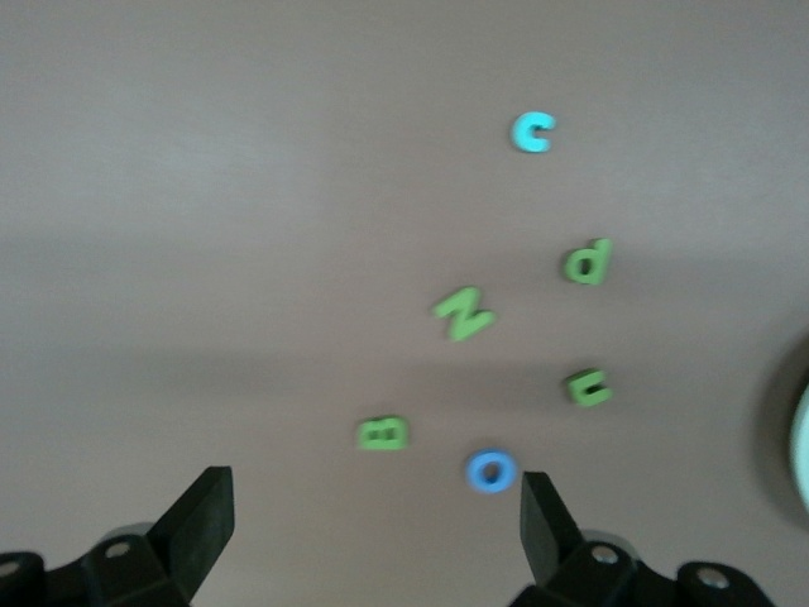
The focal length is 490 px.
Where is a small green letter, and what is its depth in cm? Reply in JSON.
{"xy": [588, 392], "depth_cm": 35.7}
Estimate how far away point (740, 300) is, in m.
0.348
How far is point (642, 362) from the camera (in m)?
0.357
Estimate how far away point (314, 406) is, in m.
0.363
